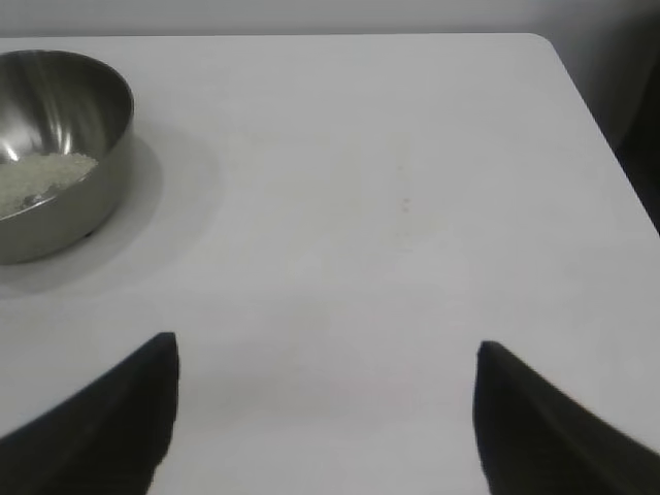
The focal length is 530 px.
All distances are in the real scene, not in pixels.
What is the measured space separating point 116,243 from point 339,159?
0.212 metres

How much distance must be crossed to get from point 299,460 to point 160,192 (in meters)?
0.272

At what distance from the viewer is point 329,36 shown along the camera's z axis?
0.668 m

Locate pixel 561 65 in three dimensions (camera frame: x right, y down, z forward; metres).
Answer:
(0.260, -0.195, 0.610)

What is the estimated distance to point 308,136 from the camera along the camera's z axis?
530mm

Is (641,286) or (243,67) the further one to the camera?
(243,67)

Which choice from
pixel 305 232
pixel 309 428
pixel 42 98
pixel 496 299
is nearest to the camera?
pixel 309 428

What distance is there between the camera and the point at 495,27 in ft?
2.288

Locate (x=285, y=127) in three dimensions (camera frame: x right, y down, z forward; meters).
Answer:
(-0.049, -0.111, 0.542)

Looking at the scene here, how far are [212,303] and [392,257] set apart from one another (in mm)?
143

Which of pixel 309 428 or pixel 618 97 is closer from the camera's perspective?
pixel 309 428

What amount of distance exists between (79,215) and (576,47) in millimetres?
652

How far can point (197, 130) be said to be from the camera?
540 mm

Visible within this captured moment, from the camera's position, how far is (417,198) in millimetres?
467

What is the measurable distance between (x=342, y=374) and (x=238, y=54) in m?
0.444

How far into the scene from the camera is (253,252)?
0.428m

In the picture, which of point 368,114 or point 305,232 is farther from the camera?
point 368,114

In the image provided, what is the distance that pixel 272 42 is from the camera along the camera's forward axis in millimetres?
661

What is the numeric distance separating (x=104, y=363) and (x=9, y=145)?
0.839ft

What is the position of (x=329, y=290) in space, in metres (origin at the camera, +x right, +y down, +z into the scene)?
(-0.003, 0.041, 0.400)

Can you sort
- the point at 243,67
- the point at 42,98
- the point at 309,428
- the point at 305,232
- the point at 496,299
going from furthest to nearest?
the point at 243,67
the point at 42,98
the point at 305,232
the point at 496,299
the point at 309,428

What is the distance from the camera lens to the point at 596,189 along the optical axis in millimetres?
471

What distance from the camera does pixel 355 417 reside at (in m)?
0.335
